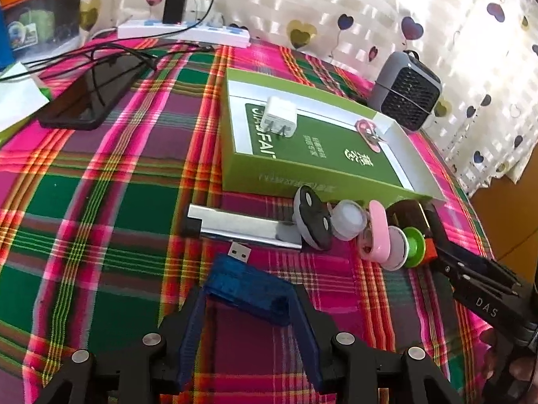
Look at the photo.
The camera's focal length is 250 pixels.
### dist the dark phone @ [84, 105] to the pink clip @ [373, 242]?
27.6 cm

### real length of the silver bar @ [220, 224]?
6.5 cm

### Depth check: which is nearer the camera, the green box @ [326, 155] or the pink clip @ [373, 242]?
the pink clip

